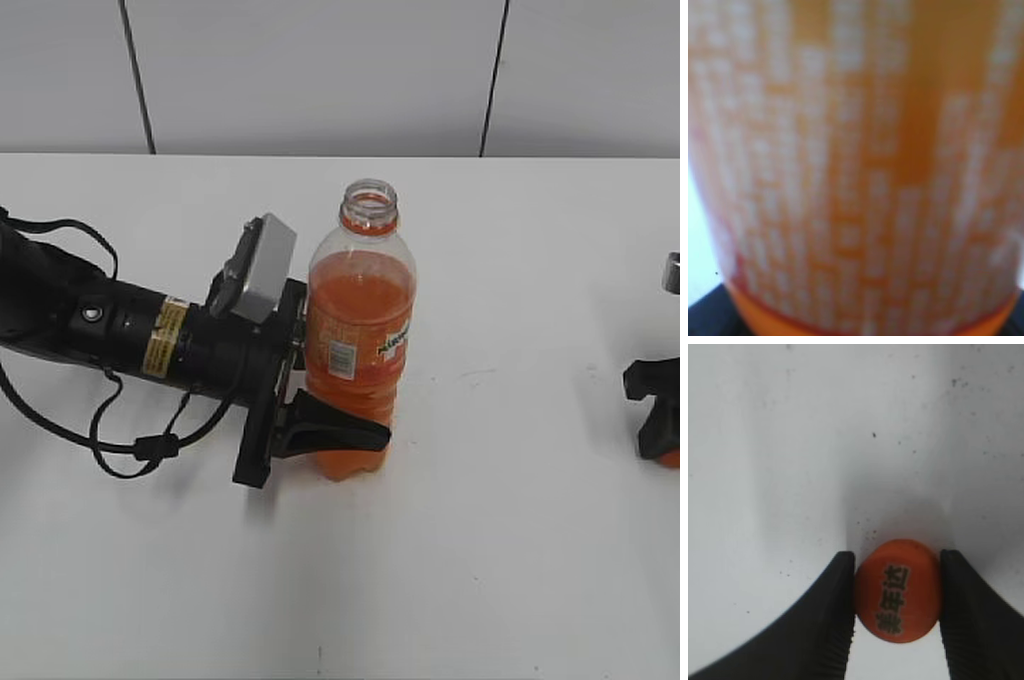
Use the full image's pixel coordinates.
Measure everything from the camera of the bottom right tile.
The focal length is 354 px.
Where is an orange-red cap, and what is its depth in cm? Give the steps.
Position in the image: (897, 589)
Endpoints: (897, 539), (897, 643)
Size in pixels = 643 - 539 = 104 px
True size ≈ 3.2 cm
Depth = focal length · true size / size in pixels = 354 · 3.2 / 104 = 10.9 cm
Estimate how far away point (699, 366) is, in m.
0.123
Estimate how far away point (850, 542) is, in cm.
13.0
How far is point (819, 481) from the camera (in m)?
0.125
